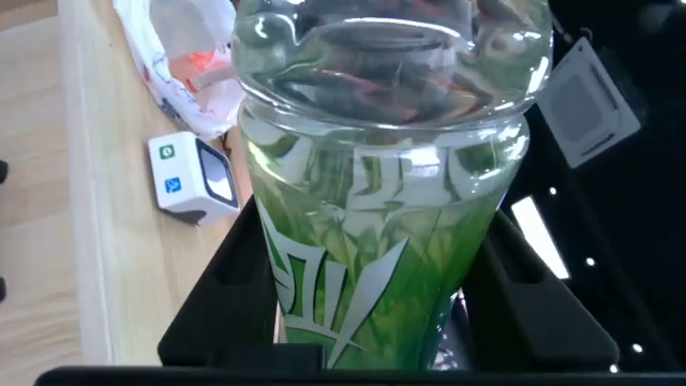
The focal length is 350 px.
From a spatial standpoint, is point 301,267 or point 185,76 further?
point 185,76

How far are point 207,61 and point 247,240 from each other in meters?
0.610

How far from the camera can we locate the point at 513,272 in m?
0.086

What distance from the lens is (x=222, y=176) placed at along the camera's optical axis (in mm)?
492

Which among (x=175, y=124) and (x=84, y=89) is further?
(x=175, y=124)

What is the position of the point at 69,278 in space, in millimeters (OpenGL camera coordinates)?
(-222, -68, -285)

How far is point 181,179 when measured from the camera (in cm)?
41.6

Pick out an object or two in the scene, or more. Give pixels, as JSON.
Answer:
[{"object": "green-label bottle", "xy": [374, 214]}]

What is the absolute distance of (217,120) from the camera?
2.040ft

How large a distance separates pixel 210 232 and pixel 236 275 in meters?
0.506

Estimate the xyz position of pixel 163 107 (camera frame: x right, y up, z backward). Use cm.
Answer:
(-26.3, 12.7, -51.8)

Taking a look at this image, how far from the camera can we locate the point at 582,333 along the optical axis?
0.069 metres

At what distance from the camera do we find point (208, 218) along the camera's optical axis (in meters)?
0.486

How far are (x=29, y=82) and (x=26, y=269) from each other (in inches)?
7.60

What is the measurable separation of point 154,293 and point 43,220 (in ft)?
0.381

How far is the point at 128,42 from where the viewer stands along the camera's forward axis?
479 millimetres

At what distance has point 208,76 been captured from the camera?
621 mm

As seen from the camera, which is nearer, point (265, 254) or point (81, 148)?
point (265, 254)
